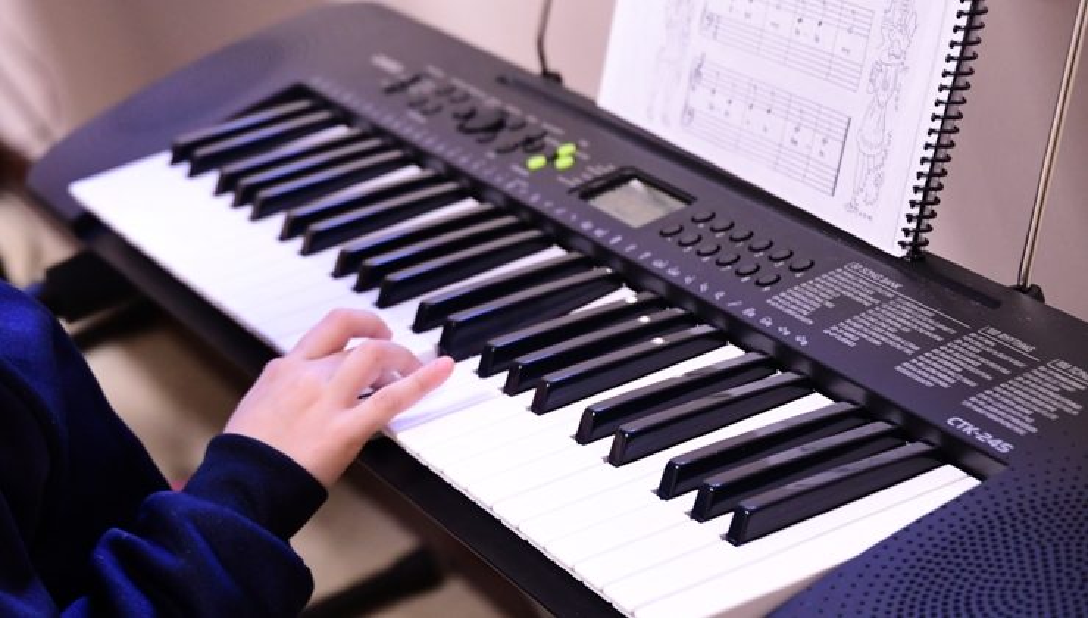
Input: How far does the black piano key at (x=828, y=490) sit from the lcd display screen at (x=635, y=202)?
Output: Approx. 8.0 in
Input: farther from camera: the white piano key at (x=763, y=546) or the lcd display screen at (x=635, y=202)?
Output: The lcd display screen
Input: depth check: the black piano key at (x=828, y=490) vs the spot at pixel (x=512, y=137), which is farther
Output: The spot at pixel (x=512, y=137)
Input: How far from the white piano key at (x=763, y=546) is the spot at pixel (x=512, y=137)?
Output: Approx. 11.9 in
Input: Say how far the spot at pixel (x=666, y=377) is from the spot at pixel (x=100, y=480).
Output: Approx. 8.7 in
